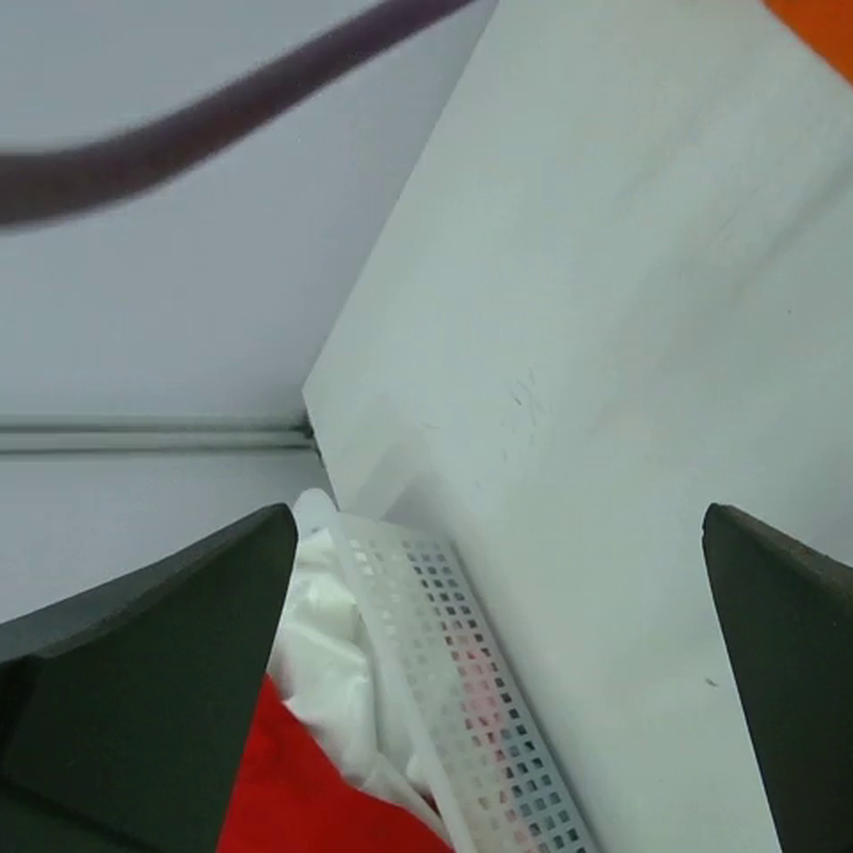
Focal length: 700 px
Q: Does a rightward nudge carry the red t-shirt near (294,791) away from the centre or toward the centre of the image?
A: toward the centre
Q: The red t-shirt near (294,791) would end up on which side, right or left, if the picture were turned through 360°?
A: left
